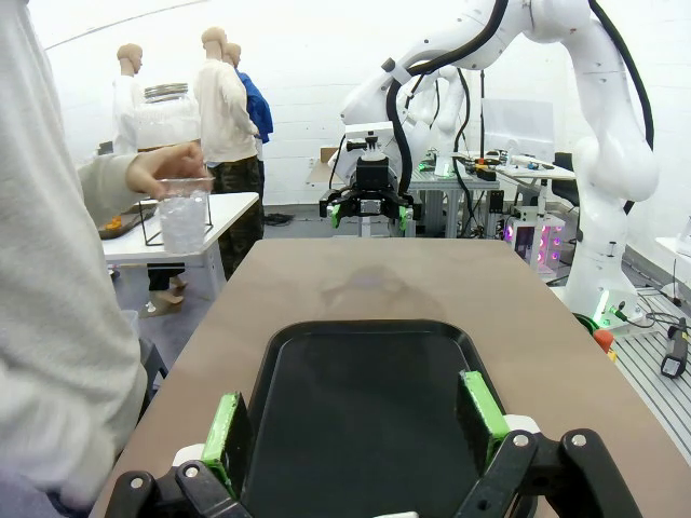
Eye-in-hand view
What's the camera depth reading for pixel x=403, y=484? About 30.9 cm
Please determine whether pixel x=632, y=485 is closer to the camera than pixel x=661, y=436. True or false? True
Find out if pixel x=239, y=107 is farther than 91 cm from the camera
True or false? True
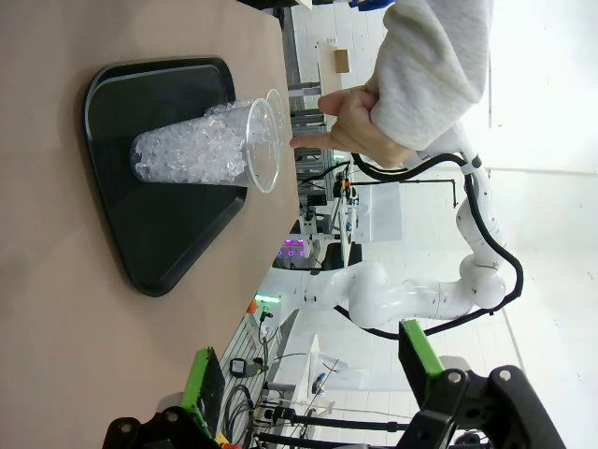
What's the camera depth reading for pixel x=510, y=144? About 351.2 cm
Please determine whether pixel x=425, y=185 is closer to the camera than pixel x=300, y=312. True or false? False
Find out if pixel x=530, y=82 is farther than 460 cm from the camera
True or false? False
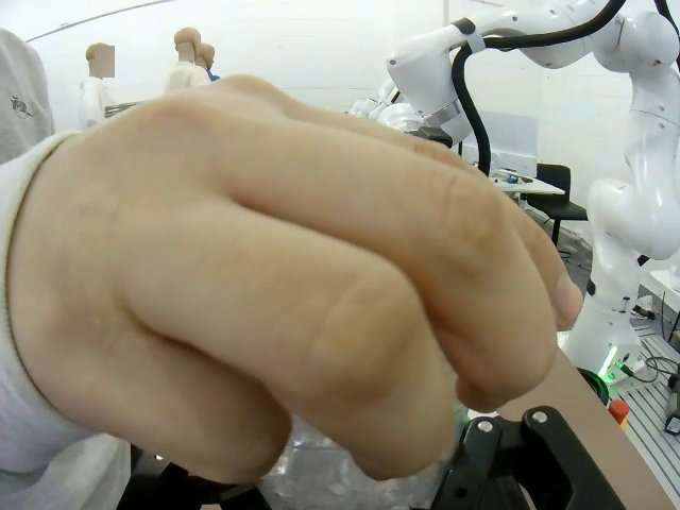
What's the camera depth reading for pixel x=51, y=41? About 299.7 cm
Please determine whether pixel x=126, y=249 is closer to the camera than pixel x=483, y=69. True or false? True
Find out if pixel x=97, y=52 is farther than 290 cm from the camera
True or false? False
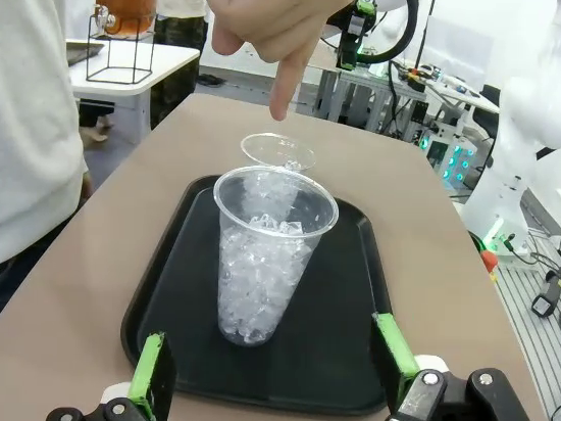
What's the camera depth reading for pixel x=84, y=117? About 226.3 cm
Please determine whether pixel x=35, y=135 is closer to the camera than pixel x=277, y=244. True or false? False
Find out if pixel x=551, y=363 is farther than 96 cm from the camera
True or false? False
